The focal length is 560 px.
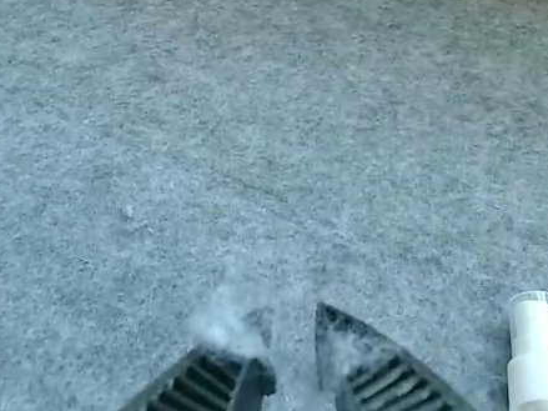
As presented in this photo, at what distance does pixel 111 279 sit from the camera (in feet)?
0.70

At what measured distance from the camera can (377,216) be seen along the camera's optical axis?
22.9cm

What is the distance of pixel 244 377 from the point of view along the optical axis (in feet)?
0.36

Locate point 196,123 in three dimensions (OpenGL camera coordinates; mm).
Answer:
(-36, 38, -265)

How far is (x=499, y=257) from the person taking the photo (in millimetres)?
215

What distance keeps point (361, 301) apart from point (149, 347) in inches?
3.04

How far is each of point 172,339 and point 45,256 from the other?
6.3 cm

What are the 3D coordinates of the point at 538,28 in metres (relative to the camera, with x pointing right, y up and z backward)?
(0.143, 0.096, -0.303)

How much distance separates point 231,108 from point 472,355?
15.5cm

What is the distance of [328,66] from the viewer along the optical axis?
0.944ft

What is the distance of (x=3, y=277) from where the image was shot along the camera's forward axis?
0.708 ft

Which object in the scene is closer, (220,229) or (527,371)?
(527,371)

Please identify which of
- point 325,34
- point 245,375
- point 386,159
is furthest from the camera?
point 325,34

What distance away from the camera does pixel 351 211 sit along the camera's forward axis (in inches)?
9.09

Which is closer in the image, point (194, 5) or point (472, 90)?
point (472, 90)

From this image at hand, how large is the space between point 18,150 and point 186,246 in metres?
0.09

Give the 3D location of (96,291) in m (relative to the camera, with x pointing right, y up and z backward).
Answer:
(-0.065, -0.032, -0.211)

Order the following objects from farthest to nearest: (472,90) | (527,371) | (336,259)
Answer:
1. (472,90)
2. (336,259)
3. (527,371)

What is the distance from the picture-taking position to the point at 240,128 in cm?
26.2

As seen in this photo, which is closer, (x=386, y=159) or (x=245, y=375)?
(x=245, y=375)

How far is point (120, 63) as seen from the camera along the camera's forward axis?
0.959ft

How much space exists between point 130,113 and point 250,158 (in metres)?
0.06

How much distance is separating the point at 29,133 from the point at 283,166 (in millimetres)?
116
